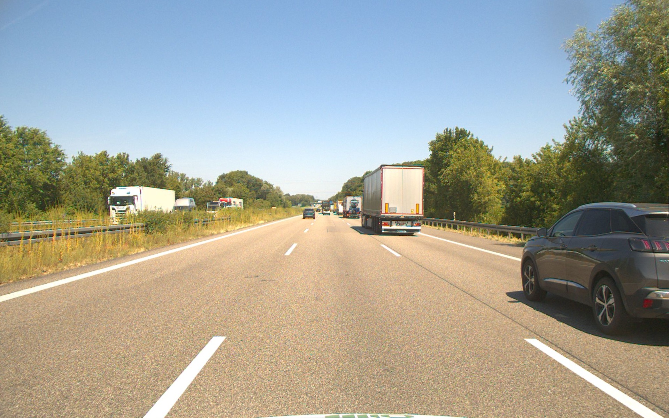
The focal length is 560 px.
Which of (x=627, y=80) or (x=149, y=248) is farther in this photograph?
(x=627, y=80)

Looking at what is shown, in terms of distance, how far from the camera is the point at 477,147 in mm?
50558

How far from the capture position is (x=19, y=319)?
24.7 ft

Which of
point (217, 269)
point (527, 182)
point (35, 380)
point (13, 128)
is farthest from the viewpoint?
point (13, 128)

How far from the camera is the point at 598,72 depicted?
2349 centimetres

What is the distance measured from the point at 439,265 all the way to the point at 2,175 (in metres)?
54.0

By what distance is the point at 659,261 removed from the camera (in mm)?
6193

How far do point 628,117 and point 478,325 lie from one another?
57.4 feet

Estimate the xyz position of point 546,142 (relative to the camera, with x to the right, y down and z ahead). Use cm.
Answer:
(1360, -396, 3697)

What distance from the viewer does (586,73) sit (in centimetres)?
2330

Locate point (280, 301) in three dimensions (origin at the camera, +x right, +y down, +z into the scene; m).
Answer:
(-0.98, 1.50, 9.25)

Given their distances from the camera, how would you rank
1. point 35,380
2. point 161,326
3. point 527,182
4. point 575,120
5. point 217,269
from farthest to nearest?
point 527,182 > point 575,120 > point 217,269 > point 161,326 > point 35,380

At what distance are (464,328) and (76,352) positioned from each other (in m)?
4.63

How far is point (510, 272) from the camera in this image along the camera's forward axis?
1384 cm

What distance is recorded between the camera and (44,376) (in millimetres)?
5079

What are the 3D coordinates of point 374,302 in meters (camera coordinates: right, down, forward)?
(0.57, 1.51, 9.21)

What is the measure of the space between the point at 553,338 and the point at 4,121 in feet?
210

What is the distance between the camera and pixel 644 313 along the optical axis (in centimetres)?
637

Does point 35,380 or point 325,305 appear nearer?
point 35,380

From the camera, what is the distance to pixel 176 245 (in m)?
22.6

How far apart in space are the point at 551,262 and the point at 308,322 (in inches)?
160

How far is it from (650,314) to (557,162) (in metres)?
29.5

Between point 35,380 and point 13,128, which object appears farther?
point 13,128
